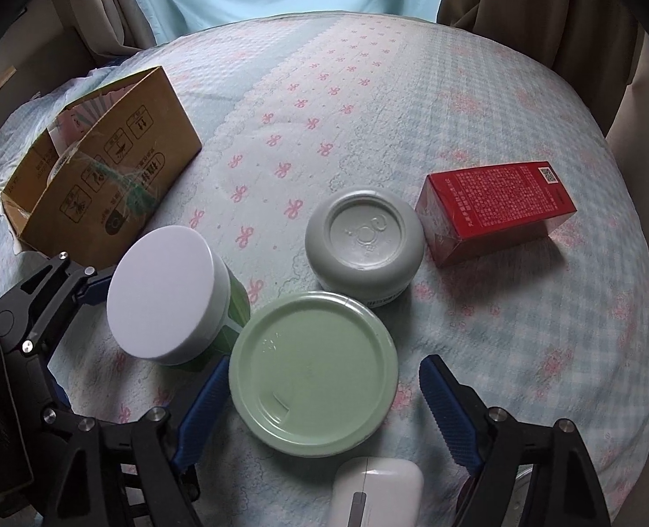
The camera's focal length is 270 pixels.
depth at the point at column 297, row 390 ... 0.09 metres
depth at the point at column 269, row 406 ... 0.09 metres
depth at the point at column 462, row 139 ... 0.19 metres
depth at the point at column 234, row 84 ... 0.27 metres
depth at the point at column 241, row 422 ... 0.12 metres
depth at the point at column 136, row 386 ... 0.13 metres
